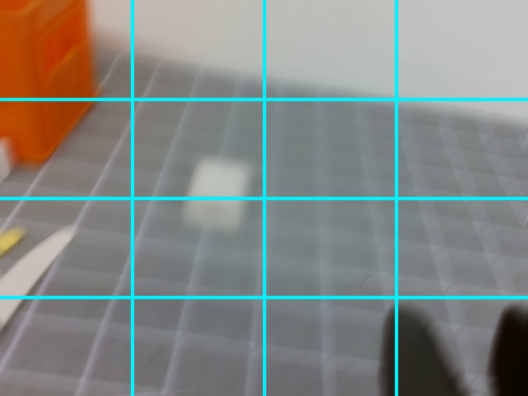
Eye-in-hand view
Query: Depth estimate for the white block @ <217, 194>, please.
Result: 39 cm
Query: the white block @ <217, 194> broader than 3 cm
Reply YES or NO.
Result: YES
